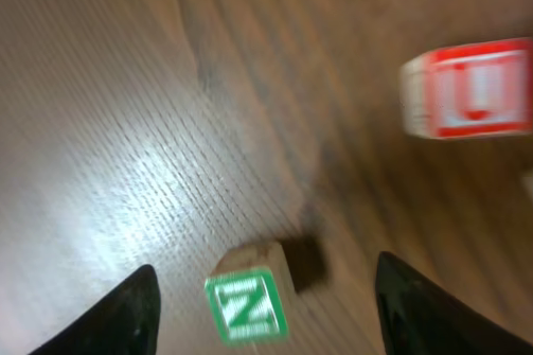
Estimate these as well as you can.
If we only count the gripper's forward direction, how far is the red-lettered wooden cube seen at (468, 83) from the fingertips?
(a) 6 cm
(b) 8 cm
(c) 12 cm
(d) 4 cm
d
right shift needed to reach the red-lettered wooden cube seen at (468, 83)?
(a) Yes
(b) No
a
In this picture, how far from the camera is the green block?
(a) 14 cm
(b) 8 cm
(c) 5 cm
a
I need to point straight at the green block. How much left/right, how much up/down?
(a) 1 cm left; 4 cm down
(b) 1 cm left; 4 cm up
a
In the wrist cam view, is the red-lettered wooden cube seen at (468, 83) up or down from where the gripper points, and by how much?
(a) 5 cm down
(b) 5 cm up
b
